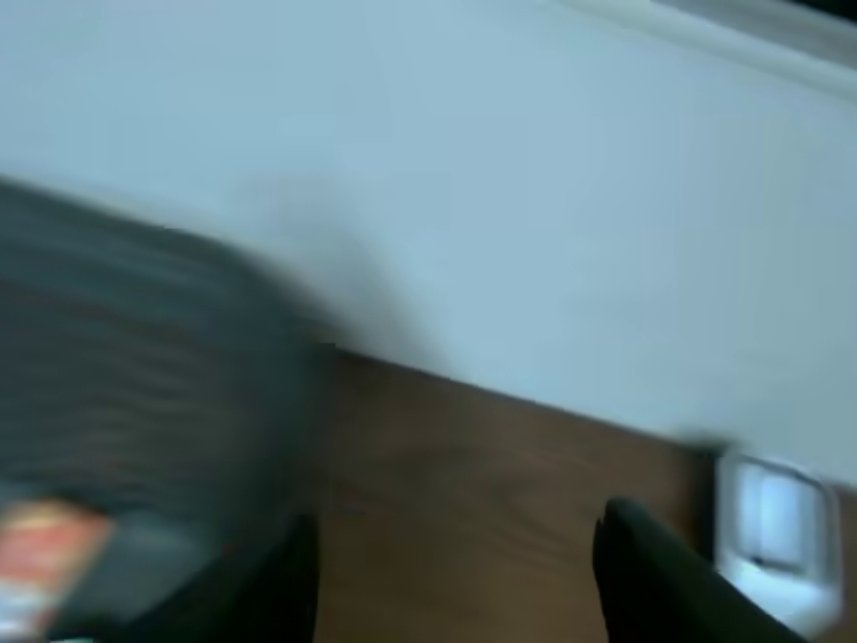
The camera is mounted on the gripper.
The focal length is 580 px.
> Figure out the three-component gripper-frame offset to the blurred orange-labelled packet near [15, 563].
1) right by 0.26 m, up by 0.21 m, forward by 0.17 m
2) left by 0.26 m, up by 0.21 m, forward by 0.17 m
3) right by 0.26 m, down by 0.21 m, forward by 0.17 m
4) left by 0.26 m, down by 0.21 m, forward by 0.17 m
4
